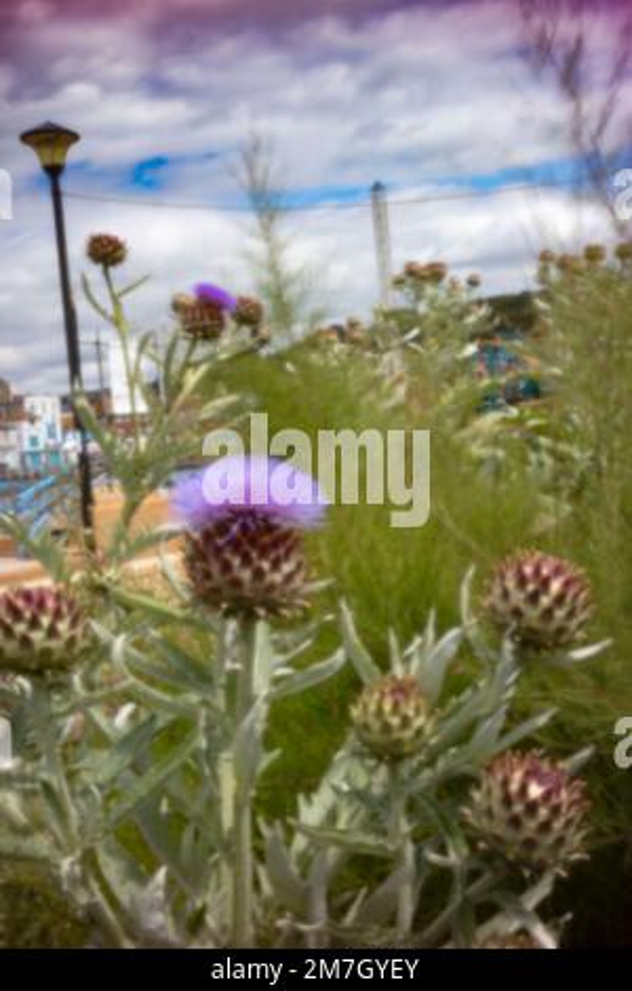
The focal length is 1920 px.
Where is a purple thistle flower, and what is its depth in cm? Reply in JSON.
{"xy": [249, 492], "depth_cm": 127.8}
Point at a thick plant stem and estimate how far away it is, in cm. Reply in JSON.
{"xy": [243, 795], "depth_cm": 127.4}
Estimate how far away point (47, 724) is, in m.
1.262
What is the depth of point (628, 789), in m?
1.526
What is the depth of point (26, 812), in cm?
133.7
